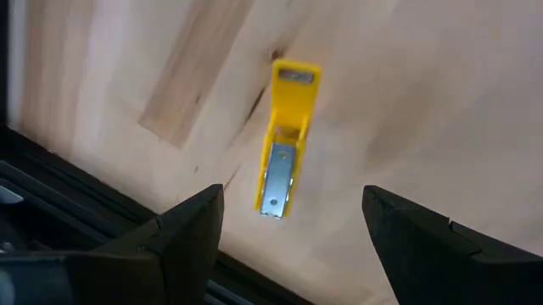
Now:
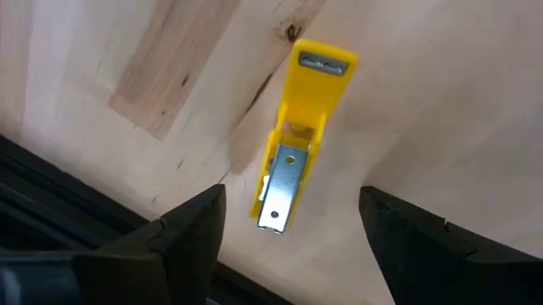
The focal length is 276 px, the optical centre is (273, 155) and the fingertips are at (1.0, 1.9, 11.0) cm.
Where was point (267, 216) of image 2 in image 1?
[268, 204]
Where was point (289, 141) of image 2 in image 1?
[281, 140]
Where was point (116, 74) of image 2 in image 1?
[145, 98]
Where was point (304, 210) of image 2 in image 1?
[302, 199]
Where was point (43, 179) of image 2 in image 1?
[87, 188]
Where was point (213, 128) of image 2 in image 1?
[221, 135]
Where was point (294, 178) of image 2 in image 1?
[287, 169]
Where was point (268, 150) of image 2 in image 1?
[264, 149]
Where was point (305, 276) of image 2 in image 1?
[309, 263]
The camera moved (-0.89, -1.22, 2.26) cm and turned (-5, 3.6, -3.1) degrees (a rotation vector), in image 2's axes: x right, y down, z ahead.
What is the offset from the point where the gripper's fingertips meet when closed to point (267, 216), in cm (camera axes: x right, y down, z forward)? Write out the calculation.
In image 1: (268, 204)
Lens distortion: small
Corrected for the turn = (268, 204) rotated by (5, -3.6, 3.1) degrees = (249, 179)
Parallax in y = 179 - 216 = -37 px
Pixels from centre = 179 - 155 = 24 px
Depth = (focal length × move down - pixels from centre × move ahead) / parallax = (276 × (-1.22) - 24 × 2.26) / (-37) = (-336.72 - 54.24) / (-37) = -390.96 / (-37) = 10.6 cm
Right of the camera = (x - centre x) × depth / focal length = (267 - 273) × 10.6 / 276 = -0.2 cm
Down from the camera = (y - centre y) × depth / focal length = (216 - 155) × 10.6 / 276 = 2.3 cm
Offset = (right, down, depth) - fingertips = (-0.2, 2.3, 10.6) - (1.0, 1.9, 11.0) = (-1.2, 0.4, -0.4) cm
Between the fingers? yes
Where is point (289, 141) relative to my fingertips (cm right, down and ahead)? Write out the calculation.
In image 1: (281, 140)
Lens distortion: small
Corrected for the turn = (281, 140) rotated by (5, -3.6, 3.1) degrees = (265, 116)
Parallax in y = 116 - 141 = -25 px
Pixels from centre = 116 - 155 = -39 px
Depth = (focal length × move down - pixels from centre × move ahead) / parallax = (276 × (-1.22) - (-39) × 2.26) / (-25) = (-336.72 - (-88.14)) / (-25) = -248.58 / (-25) = 9.9 cm
Right of the camera = (x - centre x) × depth / focal length = (289 - 273) × 9.9 / 276 = 0.6 cm
Down from the camera = (y - centre y) × depth / focal length = (141 - 155) × 9.9 / 276 = -0.5 cm
Offset = (right, down, depth) - fingertips = (0.6, -0.5, 9.9) - (1.0, 1.9, 11.0) = (-0.4, -2.4, -1.1) cm
Between the fingers? no
